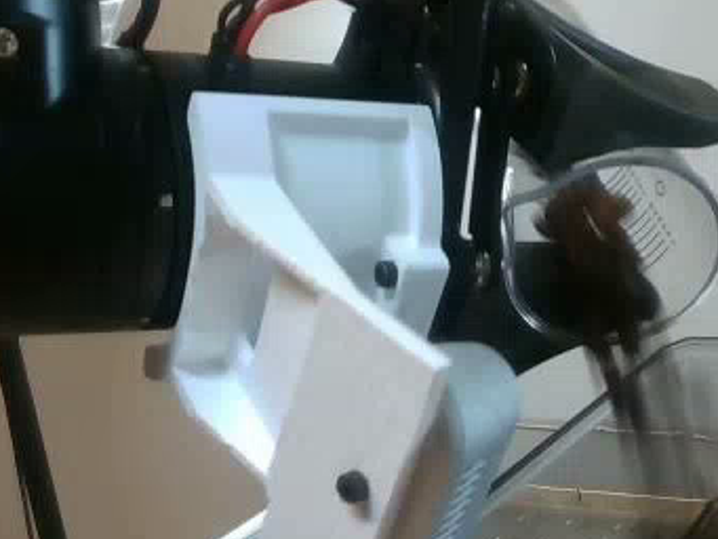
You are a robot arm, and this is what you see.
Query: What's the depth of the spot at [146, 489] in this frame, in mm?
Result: 1663
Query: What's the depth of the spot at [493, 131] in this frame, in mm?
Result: 285
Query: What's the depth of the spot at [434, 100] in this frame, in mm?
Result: 273
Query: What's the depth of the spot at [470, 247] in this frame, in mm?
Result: 290
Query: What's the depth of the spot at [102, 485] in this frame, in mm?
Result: 1717
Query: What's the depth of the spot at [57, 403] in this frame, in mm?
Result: 1737
